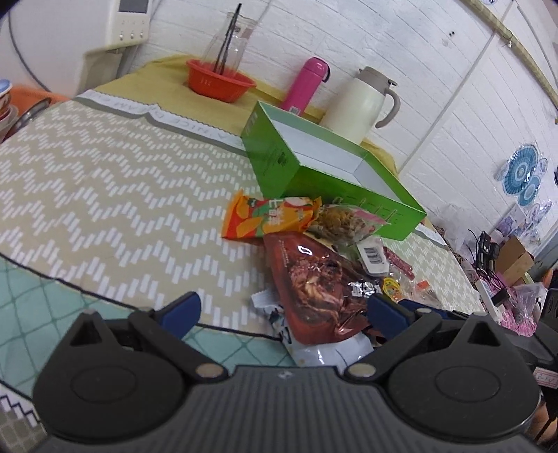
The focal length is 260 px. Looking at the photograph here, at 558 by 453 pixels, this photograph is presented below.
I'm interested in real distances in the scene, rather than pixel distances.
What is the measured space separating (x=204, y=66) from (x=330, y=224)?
49.4 cm

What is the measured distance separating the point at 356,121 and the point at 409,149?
32.4cm

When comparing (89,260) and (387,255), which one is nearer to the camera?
(89,260)

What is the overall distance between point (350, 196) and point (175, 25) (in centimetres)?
67.6

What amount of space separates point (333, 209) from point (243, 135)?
229 mm

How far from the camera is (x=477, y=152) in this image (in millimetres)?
844

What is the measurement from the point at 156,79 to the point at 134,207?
0.452 meters

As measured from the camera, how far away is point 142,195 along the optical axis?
213mm

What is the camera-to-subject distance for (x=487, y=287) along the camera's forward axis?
30.62 inches

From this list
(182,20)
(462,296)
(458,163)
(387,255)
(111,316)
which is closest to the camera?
(111,316)

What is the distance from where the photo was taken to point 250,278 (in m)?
0.212

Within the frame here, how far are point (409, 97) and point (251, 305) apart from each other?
0.832 metres

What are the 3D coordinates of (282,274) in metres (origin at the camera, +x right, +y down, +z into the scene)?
(-0.004, 0.032, 0.189)

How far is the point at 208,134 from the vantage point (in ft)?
1.210

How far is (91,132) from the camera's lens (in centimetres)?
23.3

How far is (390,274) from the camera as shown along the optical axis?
307mm

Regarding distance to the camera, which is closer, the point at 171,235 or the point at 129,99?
the point at 171,235

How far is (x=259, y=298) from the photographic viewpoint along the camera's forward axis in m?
0.193

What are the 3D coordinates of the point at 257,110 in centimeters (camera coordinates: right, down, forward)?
(-4.8, -19.1, 37.7)

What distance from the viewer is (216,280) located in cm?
19.3

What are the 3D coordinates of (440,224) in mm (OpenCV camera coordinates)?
(711, -34, 1060)

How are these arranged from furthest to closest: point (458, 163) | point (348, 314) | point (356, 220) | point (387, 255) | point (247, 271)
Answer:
1. point (458, 163)
2. point (387, 255)
3. point (356, 220)
4. point (247, 271)
5. point (348, 314)

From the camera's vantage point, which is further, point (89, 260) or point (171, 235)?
point (171, 235)
